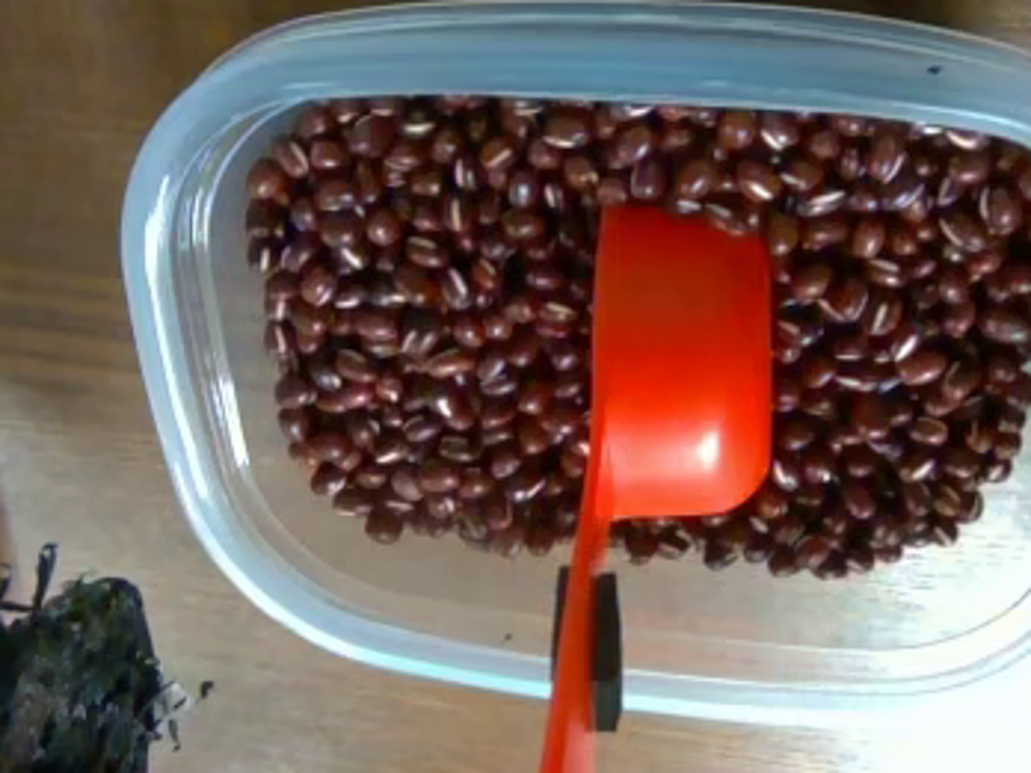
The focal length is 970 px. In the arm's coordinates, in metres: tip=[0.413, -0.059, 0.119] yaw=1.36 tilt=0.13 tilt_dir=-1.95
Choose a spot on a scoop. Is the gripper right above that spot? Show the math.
Scoop: at (679, 285)
Going straight down, the gripper lands at: (676, 358)
Gap right in the picture ≈ 0.000 m
Gap up in the picture ≈ 0.009 m
Picture right, in the arm's axes = (cos(yaw), sin(yaw)) = (cos(1.36), sin(1.36)) = (0.209, 0.978)
Picture up, in the arm's axes = (-sin(yaw), cos(yaw)) = (-0.978, 0.209)
Move = gap right · picture right + gap up · picture up = 0.000 · (0.209, 0.978) + 0.009 · (-0.978, 0.209) = (-0.009, 0.002) m
New position = tip + move = (0.413, -0.059) + (-0.009, 0.002) = (0.404, -0.057) m
Distance to move = √((-0.009)² + 0.002²) = 0.009 m
Lined up (within 0.02 m)? 0.009 < 0.02, so yes
